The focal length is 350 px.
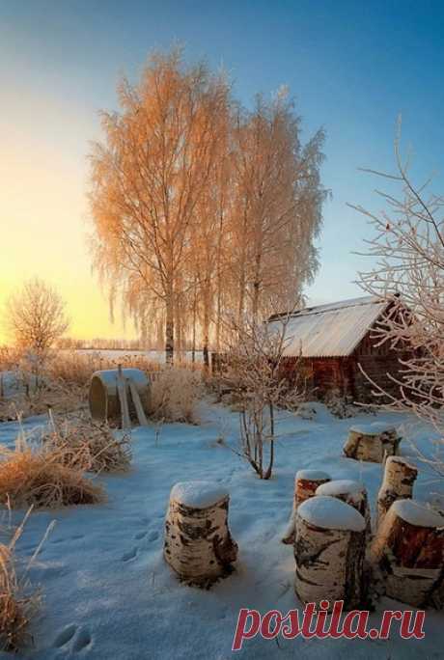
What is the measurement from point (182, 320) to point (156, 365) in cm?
359

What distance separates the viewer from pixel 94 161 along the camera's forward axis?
463 inches

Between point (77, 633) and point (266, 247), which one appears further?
point (266, 247)

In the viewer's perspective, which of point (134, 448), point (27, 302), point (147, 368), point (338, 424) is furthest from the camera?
point (27, 302)

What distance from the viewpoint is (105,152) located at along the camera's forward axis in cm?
1168

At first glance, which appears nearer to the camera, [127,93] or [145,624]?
[145,624]

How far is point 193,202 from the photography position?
12234mm

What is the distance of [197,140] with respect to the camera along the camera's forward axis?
1240 cm

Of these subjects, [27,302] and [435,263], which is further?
[27,302]

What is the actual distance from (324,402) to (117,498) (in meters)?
6.85

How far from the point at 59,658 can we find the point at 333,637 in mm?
1230

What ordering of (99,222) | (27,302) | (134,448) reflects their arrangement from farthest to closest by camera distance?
(27,302)
(99,222)
(134,448)

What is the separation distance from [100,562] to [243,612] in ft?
3.14

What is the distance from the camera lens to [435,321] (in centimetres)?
182

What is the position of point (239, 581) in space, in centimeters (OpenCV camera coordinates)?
(10, 147, 205)

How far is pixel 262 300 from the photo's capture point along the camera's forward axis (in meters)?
13.7

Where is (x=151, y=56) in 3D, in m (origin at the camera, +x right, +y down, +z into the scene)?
(-2.38, -9.19, 11.84)

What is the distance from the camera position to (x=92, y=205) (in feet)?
39.7

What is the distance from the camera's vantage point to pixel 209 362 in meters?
14.3

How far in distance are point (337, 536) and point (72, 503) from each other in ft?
7.83

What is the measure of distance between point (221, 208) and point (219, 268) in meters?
2.35

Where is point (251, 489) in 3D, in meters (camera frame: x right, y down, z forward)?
(0.30, 1.61, 3.56)

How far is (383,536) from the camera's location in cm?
198
